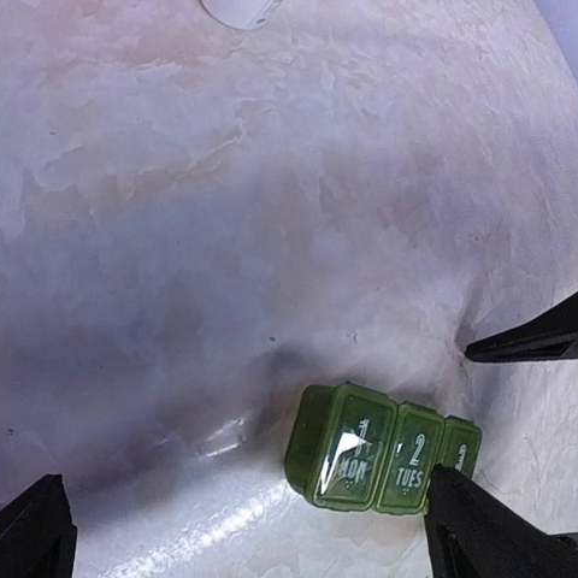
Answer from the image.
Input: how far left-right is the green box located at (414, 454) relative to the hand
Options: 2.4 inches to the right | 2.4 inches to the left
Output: 2.4 inches to the right
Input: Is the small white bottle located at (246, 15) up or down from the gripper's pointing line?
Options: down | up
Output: up
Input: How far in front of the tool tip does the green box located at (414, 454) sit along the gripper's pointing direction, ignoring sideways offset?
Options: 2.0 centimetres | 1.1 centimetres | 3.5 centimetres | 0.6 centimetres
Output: 3.5 centimetres
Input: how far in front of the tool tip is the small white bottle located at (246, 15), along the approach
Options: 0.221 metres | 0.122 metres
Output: 0.122 metres
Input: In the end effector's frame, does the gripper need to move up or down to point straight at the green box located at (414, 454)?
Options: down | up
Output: down
